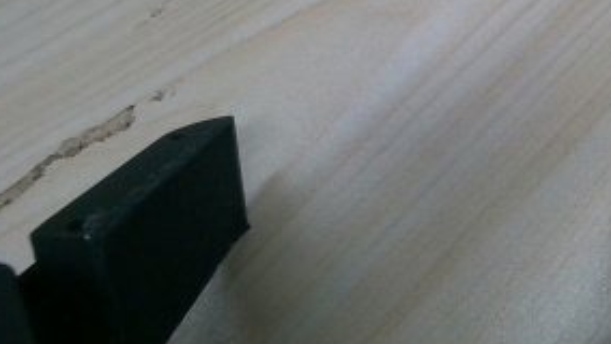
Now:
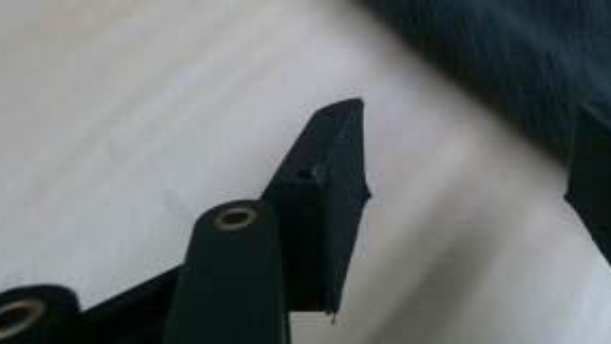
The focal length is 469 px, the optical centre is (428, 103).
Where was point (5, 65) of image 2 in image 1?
out of view
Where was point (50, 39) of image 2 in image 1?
out of view
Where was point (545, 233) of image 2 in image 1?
out of view
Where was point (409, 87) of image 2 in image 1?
out of view
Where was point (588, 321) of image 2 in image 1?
out of view
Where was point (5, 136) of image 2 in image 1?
out of view
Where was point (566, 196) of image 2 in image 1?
on the gripper
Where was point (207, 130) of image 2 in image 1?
out of view
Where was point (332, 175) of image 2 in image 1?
on the gripper
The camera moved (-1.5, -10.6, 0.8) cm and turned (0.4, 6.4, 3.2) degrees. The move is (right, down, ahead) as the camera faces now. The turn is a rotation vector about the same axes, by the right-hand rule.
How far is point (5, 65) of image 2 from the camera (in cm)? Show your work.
Same point in image 1: out of view, so can't triangulate
Depth ≈ 15.2 cm
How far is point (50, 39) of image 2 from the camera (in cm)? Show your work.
Same point in image 1: out of view, so can't triangulate
Depth ≈ 15.8 cm
